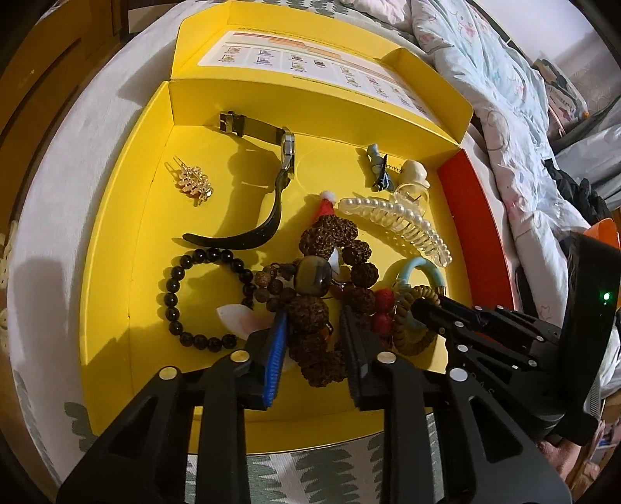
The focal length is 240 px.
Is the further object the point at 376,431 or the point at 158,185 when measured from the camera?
the point at 158,185

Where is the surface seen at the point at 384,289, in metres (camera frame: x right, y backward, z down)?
(0.053, -0.170, 0.027)

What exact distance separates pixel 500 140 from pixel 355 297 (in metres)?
0.446

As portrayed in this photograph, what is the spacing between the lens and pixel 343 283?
16.5 cm

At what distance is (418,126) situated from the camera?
21.2 cm

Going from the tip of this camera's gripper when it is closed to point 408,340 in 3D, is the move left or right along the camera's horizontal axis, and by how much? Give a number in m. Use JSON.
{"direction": "right", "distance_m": 0.072}

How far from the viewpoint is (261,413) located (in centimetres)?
13.1

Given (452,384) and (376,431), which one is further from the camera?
(376,431)

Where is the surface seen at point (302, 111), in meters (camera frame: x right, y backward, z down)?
(-0.009, -0.193, -0.130)

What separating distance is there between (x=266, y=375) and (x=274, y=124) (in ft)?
0.690

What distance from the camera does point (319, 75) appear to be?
0.639ft

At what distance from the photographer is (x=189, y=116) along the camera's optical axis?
17.6 centimetres

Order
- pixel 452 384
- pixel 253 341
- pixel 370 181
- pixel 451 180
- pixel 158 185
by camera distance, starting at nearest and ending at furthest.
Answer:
pixel 452 384
pixel 253 341
pixel 158 185
pixel 370 181
pixel 451 180

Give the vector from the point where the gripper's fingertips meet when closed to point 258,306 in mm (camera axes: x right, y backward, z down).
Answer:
(-34, -18, 0)

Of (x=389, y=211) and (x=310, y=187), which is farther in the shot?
(x=310, y=187)

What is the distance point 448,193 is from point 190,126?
30.0 cm

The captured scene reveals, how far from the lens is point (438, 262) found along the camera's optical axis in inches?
7.76

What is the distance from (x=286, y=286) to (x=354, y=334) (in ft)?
0.169

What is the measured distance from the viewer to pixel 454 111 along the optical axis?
9.05 inches

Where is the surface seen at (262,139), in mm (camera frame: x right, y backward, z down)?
(-43, -192, -99)

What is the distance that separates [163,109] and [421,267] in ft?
0.877

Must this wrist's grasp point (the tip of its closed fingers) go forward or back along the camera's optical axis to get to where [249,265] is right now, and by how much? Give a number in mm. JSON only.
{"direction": "forward", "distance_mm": 31}

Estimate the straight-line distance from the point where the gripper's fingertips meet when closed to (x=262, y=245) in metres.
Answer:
0.065

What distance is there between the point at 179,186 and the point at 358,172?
0.164m

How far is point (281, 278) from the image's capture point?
132mm

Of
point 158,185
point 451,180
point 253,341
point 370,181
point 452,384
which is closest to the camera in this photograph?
point 452,384

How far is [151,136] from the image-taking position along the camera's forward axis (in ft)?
0.454
